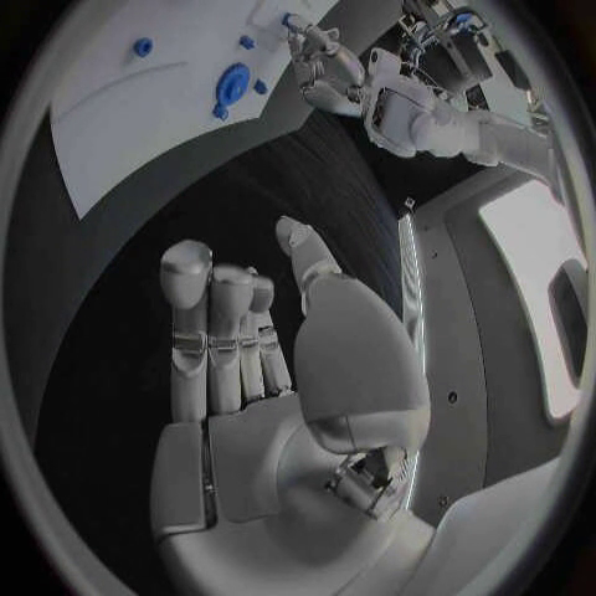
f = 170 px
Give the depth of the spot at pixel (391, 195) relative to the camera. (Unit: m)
2.64
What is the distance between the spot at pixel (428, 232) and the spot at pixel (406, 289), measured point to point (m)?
1.02
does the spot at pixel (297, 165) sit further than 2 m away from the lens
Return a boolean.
false
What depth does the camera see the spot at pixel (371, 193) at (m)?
2.00
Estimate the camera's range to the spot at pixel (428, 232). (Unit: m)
2.00
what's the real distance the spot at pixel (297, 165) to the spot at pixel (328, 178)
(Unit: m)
0.37
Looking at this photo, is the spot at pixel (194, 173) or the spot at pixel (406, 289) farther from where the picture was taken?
spot at pixel (406, 289)
